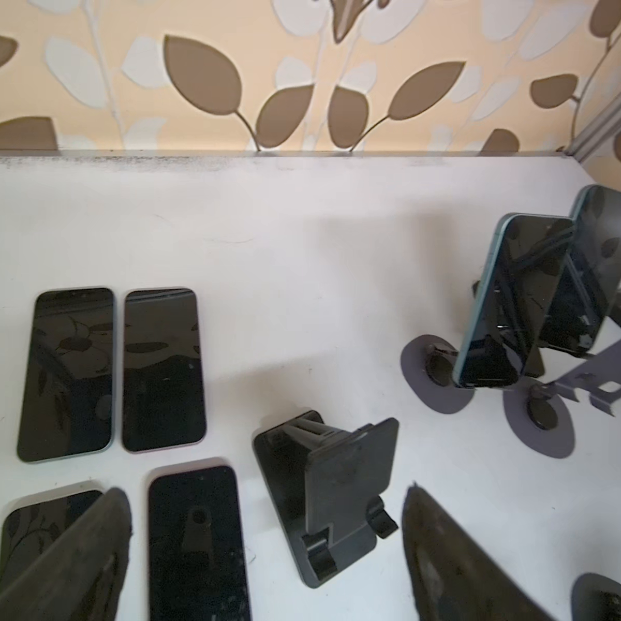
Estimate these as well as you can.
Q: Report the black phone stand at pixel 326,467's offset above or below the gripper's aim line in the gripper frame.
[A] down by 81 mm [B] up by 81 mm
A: [A] down by 81 mm
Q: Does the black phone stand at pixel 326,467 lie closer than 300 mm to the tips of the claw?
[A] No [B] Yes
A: [B] Yes
